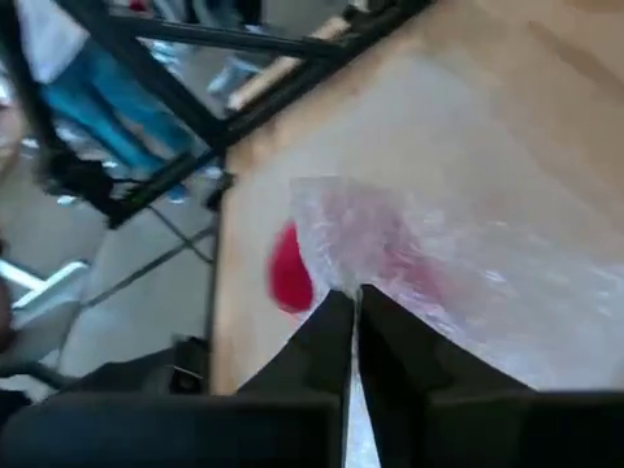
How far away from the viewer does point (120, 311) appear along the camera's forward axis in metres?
2.186

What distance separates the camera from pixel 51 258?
3044 millimetres

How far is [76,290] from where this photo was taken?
2775 millimetres

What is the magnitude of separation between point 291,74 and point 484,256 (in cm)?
47.1

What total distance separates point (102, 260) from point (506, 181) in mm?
2847

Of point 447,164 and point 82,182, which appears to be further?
point 82,182

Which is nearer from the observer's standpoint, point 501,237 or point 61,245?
point 501,237

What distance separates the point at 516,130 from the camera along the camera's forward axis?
354 mm

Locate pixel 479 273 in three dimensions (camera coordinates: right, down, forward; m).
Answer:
(0.118, 0.028, 0.296)

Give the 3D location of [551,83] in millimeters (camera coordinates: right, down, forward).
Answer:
(209, -131, 362)

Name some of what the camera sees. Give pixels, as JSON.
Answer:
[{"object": "red mug", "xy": [285, 272]}]

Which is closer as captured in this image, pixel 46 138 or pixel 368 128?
pixel 368 128

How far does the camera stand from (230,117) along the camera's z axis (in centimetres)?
68.0

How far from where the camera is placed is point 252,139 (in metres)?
0.660

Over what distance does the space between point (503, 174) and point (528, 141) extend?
0.037 m

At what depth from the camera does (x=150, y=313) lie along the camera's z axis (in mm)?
1991

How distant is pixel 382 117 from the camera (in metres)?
0.484

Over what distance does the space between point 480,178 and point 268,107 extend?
0.398m
